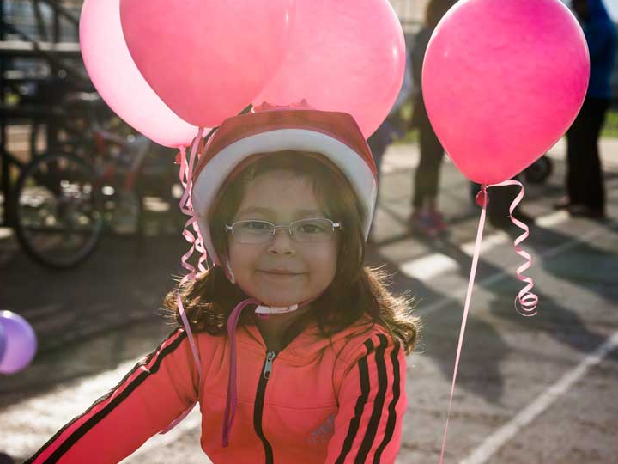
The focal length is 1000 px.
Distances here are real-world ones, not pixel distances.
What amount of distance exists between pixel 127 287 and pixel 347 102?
4.49 meters

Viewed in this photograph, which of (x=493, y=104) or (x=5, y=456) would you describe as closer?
(x=493, y=104)

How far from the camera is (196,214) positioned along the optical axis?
6.69 ft

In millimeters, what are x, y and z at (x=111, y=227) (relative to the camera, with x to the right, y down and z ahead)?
(-1486, -35, 7492)

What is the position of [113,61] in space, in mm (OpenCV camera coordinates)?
(-464, -405, 2367)

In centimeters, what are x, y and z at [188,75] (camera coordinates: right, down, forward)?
(-24, -32, 202)

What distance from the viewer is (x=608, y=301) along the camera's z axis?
21.5ft

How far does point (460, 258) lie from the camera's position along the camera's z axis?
7.78 meters

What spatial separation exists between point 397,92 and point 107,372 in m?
2.96

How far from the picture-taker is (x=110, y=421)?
6.18 feet

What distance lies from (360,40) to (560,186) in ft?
35.3

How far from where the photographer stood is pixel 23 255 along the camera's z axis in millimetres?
7463

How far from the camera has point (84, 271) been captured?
274 inches

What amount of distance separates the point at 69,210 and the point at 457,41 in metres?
5.31

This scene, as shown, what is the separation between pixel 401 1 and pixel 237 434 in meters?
14.9

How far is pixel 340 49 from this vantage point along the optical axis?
2.24 metres

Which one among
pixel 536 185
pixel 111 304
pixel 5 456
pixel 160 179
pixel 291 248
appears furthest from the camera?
pixel 536 185

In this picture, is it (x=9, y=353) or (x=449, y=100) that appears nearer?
(x=449, y=100)

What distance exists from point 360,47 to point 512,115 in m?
0.38

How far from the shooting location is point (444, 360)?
5240 mm

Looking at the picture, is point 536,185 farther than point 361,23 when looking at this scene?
Yes

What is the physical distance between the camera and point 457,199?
11.0m

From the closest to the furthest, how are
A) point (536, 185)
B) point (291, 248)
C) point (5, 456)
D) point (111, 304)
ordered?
point (291, 248) < point (5, 456) < point (111, 304) < point (536, 185)
